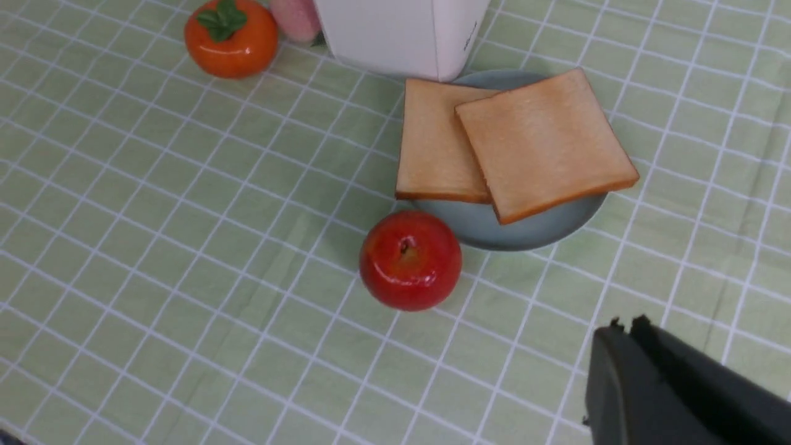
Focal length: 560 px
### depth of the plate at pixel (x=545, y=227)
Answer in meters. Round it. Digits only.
0.47

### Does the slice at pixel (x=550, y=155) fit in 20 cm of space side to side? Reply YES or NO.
YES

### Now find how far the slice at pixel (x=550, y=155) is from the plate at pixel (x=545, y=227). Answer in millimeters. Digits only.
61

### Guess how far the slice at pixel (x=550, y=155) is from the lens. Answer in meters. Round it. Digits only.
0.46

